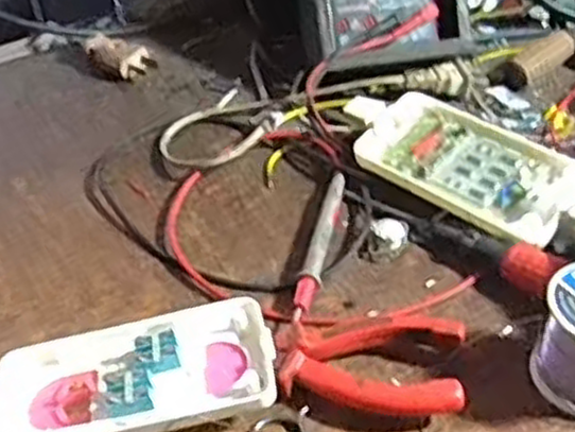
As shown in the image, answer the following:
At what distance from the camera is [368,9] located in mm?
553

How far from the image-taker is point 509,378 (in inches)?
14.90

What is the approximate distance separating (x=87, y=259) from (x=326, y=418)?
171 mm

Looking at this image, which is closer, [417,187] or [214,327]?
[214,327]

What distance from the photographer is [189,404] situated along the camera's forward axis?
35.5 centimetres

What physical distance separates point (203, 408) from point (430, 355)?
0.112 metres

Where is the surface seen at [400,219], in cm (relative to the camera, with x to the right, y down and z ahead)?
(6.4, 0.2, 45.9)

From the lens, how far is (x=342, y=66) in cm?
54.4

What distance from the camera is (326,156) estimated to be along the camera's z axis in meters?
0.496

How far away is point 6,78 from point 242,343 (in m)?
0.339

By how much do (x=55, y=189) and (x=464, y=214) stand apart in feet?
0.807

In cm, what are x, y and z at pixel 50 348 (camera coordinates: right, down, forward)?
(-11.4, 6.4, 38.6)

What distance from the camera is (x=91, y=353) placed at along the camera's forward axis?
38.5 centimetres

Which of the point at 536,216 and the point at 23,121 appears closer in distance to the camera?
the point at 536,216

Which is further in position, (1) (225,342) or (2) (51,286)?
(2) (51,286)

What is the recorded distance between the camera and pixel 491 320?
0.404 m

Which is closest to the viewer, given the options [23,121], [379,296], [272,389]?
[272,389]

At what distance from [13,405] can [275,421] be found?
120 mm

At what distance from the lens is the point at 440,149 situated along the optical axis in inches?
18.59

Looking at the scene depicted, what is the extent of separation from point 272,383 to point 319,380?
2.2 centimetres

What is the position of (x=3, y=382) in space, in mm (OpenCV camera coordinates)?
(-132, 77, 370)

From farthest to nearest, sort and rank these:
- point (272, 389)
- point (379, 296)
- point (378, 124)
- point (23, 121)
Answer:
point (23, 121)
point (378, 124)
point (379, 296)
point (272, 389)

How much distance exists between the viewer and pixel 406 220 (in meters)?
0.457
